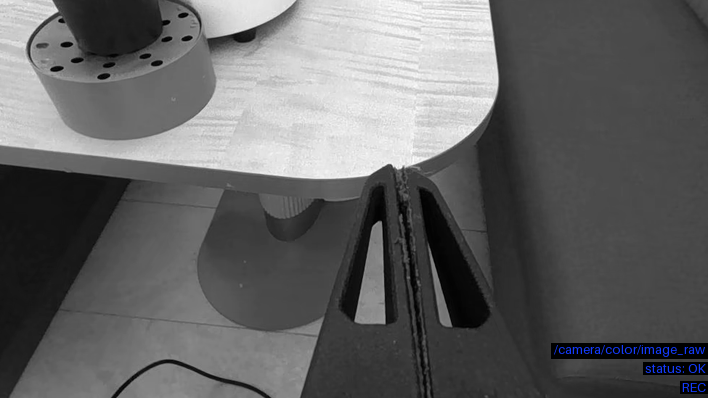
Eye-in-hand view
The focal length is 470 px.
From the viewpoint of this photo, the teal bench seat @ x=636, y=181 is 68.8 centimetres away.
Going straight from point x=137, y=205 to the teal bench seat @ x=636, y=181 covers 117.9 centimetres.
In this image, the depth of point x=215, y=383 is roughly 96.3 centimetres.
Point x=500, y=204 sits 82.7 centimetres from the camera.
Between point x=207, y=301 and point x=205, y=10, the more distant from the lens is point x=207, y=301.
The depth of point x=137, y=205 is 128.1 centimetres.
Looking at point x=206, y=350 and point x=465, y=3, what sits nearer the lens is point x=465, y=3.
